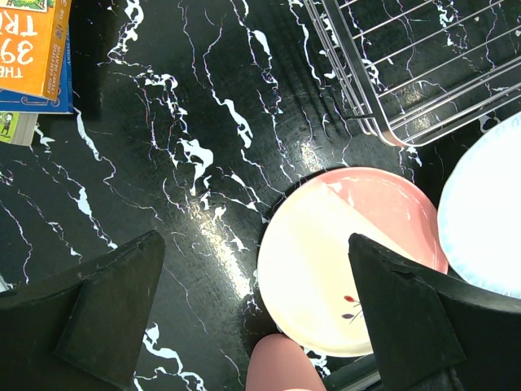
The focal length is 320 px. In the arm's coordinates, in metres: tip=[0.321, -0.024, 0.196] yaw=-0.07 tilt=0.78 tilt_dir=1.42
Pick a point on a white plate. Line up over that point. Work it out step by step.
White plate: pixel (480, 204)
Where the gripper would land: (245, 200)
Gap right in the picture ~ 0.243 m
Gap up in the picture ~ -0.001 m
Picture right, in the arm's axes = (cos(yaw), sin(yaw)) = (cos(-0.07), sin(-0.07)) = (0.998, -0.070)
Picture up, in the arm's axes = (-sin(yaw), cos(yaw)) = (0.070, 0.998)
Move = gap right * picture right + gap up * picture up = 0.243 * (0.998, -0.070) + (-0.001) * (0.070, 0.998) = (0.242, -0.018) m
Goal = tip + move = (0.321, -0.024) + (0.242, -0.018) = (0.563, -0.042) m
Length of the move = sqrt(0.242**2 + (-0.018)**2) = 0.243 m
Already lined up (within 0.02 m)? 0.243 >= 0.02, so no
